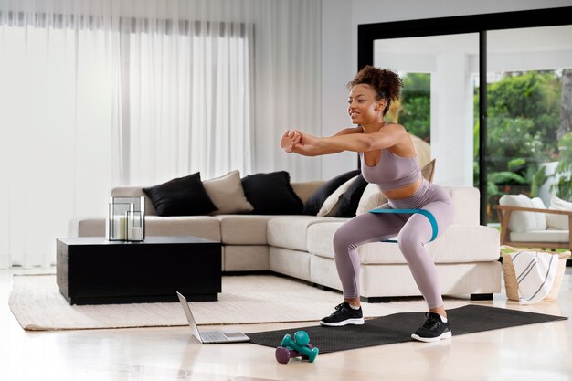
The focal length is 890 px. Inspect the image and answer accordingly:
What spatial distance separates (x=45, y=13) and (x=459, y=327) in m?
5.29

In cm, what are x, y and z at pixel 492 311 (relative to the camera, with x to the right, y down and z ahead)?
(110, 64, 471)

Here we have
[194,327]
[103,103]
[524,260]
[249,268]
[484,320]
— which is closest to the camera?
[194,327]

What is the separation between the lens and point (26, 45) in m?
7.84

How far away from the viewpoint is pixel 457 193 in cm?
541

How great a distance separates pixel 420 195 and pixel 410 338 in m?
0.63

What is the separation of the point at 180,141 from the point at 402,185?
470 centimetres

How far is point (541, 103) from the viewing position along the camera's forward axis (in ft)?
25.5

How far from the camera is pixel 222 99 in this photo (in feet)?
27.7

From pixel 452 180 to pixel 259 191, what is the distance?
1.81m

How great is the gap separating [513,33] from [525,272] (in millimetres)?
3330

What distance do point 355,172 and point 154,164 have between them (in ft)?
6.95

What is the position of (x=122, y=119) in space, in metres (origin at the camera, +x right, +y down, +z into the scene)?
(-1.50, -0.66, 8.19)

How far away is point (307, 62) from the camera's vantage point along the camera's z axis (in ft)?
28.7

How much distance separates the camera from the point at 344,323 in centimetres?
407

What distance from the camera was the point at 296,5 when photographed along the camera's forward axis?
28.6ft

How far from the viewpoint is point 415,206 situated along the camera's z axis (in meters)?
3.96

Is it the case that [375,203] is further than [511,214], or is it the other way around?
[511,214]

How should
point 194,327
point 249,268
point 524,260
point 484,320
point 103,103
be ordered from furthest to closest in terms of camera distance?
point 103,103 > point 249,268 > point 524,260 > point 484,320 > point 194,327

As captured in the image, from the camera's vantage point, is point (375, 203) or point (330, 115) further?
point (330, 115)

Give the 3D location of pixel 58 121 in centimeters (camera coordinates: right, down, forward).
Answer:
(-203, -61, 796)

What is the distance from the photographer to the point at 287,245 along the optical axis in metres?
6.28

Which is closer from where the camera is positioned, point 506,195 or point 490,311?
point 490,311
